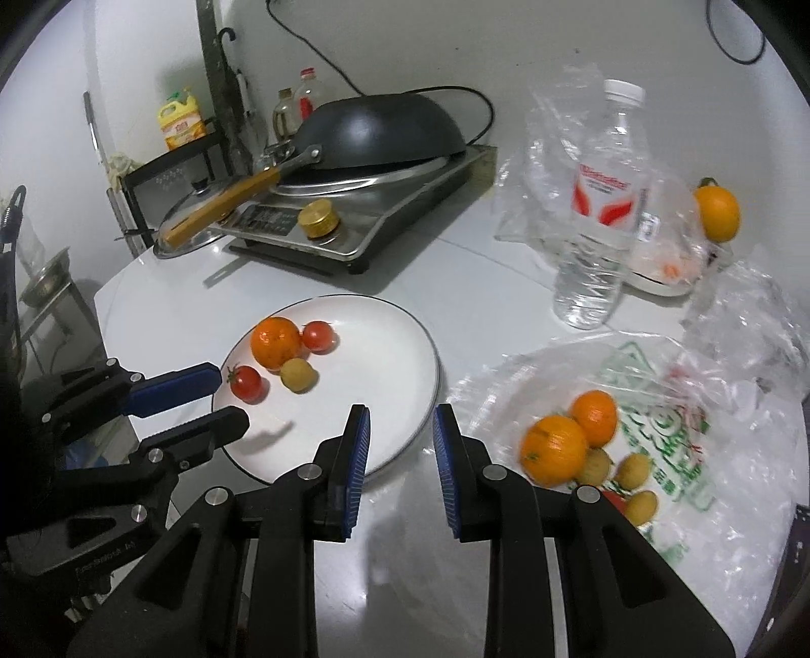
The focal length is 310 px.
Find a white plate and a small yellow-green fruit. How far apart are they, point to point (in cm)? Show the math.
White plate: pixel (405, 324), depth ≈ 25.4 cm
Small yellow-green fruit: pixel (299, 375), depth ≈ 22.8 cm
Offset in the image plane ≈ 9.0 cm
Depth offset = 25.4 − 22.8 = 2.6 cm
Total distance = √(offset in the image plane² + depth offset²) = √(9.0² + 2.6²) = 9.4 cm
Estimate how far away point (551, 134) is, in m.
0.249
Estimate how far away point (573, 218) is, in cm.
22.1
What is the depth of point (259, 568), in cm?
4.4
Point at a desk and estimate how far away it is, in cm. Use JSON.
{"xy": [481, 309], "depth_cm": 30.2}
